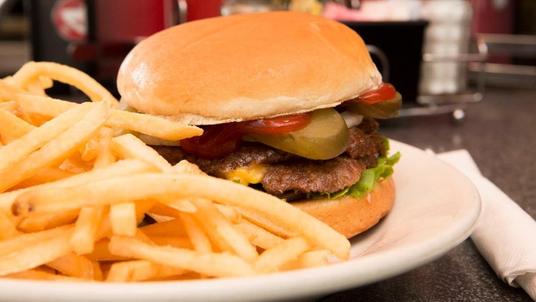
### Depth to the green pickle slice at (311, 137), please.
0.349 metres or so.

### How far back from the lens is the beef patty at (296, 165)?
The beef patty at (296, 165) sits about 0.363 metres away.

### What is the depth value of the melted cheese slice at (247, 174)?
Around 0.357 metres.

